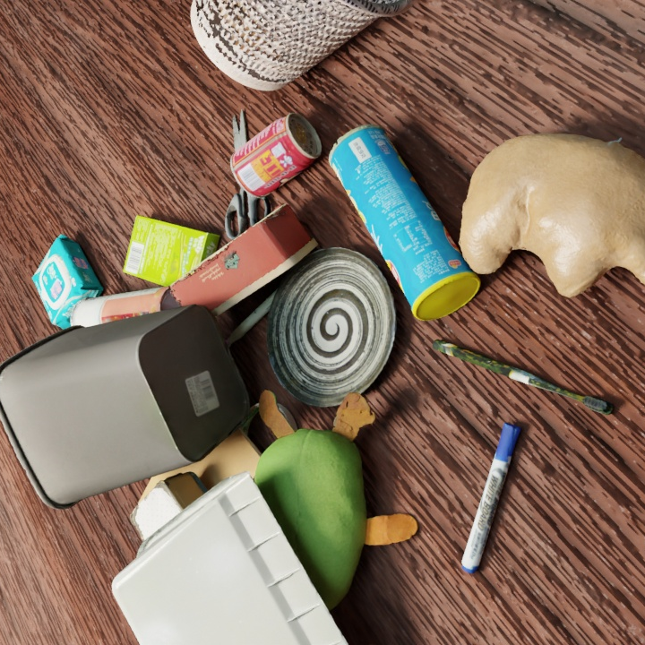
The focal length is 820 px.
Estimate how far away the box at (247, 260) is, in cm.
97.2
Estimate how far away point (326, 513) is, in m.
0.827
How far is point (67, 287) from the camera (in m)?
1.240
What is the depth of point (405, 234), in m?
0.810
